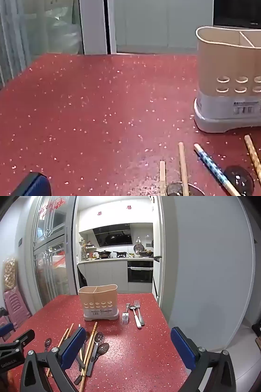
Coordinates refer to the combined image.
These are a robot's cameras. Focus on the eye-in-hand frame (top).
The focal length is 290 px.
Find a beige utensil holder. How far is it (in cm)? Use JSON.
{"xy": [249, 80], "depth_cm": 36.3}
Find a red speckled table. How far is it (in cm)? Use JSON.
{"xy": [82, 108], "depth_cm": 46.5}
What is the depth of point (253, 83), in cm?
36.6
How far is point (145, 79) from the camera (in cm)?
56.8
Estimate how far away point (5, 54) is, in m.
0.818
